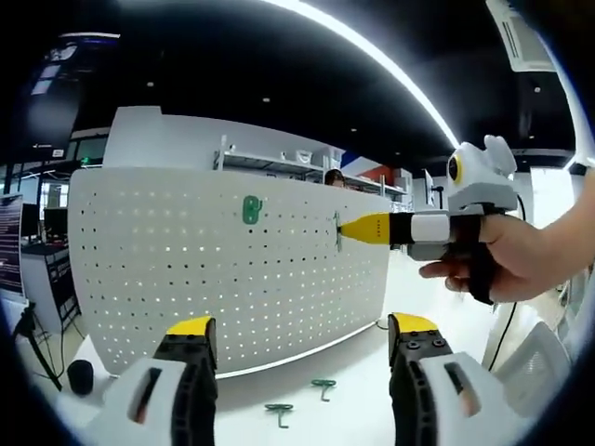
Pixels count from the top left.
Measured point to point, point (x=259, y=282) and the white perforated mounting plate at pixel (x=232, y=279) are 47 mm apart.
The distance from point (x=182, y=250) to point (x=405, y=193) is 5107 mm.
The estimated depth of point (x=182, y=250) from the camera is 245 mm.
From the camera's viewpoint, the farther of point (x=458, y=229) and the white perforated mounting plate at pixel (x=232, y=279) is the white perforated mounting plate at pixel (x=232, y=279).
